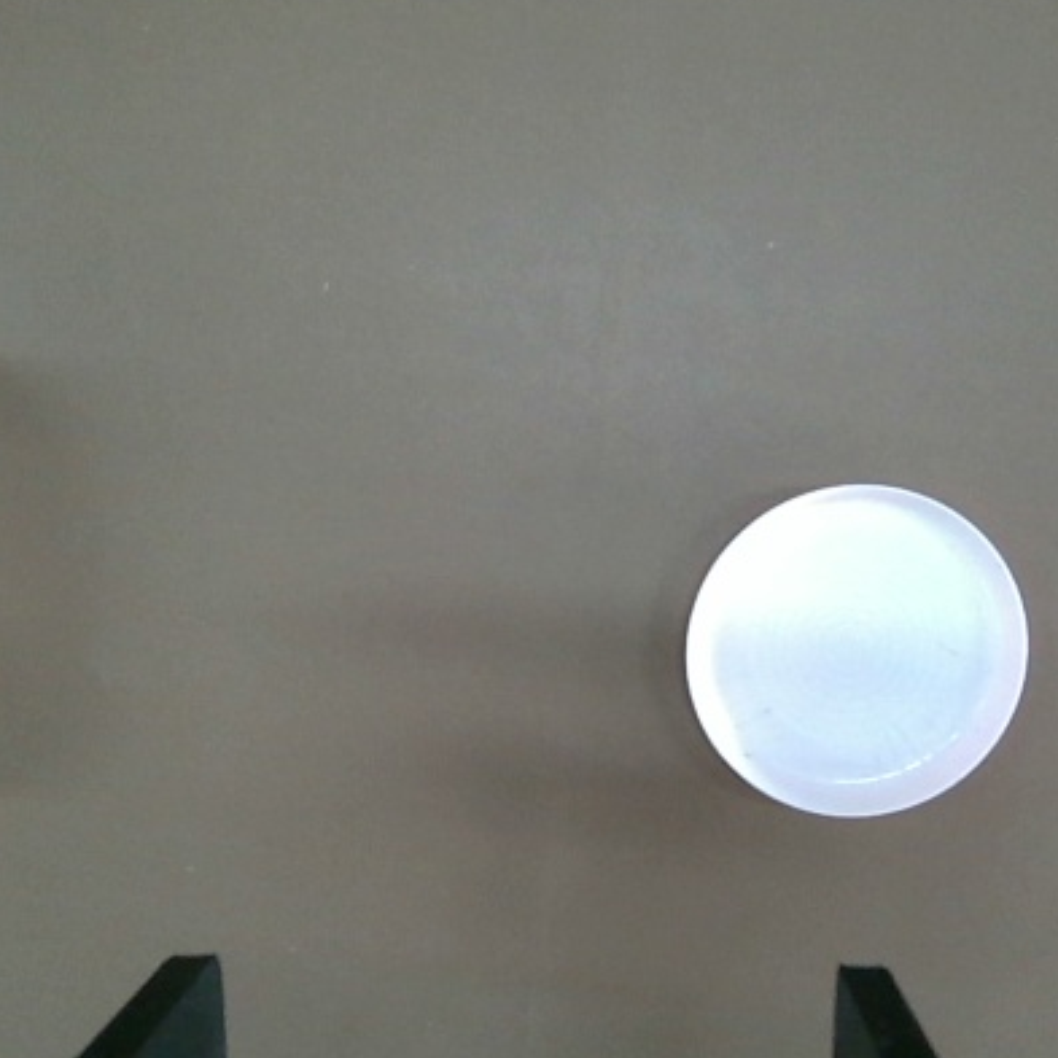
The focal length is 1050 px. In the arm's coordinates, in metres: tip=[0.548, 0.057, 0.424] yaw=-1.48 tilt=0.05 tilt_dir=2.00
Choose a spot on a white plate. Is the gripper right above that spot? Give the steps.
White plate: pixel (854, 647)
Where the gripper would land: (620, 614)
Gap right in the image ≈ 0.130 m
Gap up in the image ≈ -0.019 m
Image right, in the arm's axes = (cos(yaw), sin(yaw)) = (cos(-1.48), sin(-1.48)) = (0.091, -0.996)
Image up, in the arm's axes = (-sin(yaw), cos(yaw)) = (0.996, 0.091)
Move = gap right × image right + gap up × image up = 0.130 × (0.091, -0.996) + (-0.019) × (0.996, 0.091) = (-0.007, -0.131) m
New position = tip + move = (0.548, 0.057) + (-0.007, -0.131) = (0.541, -0.074) m
Length of the move = √((-0.007)² + (-0.131)²) = 0.131 m
Lined up (within 0.02 m)? 0.131 ≥ 0.02, so no
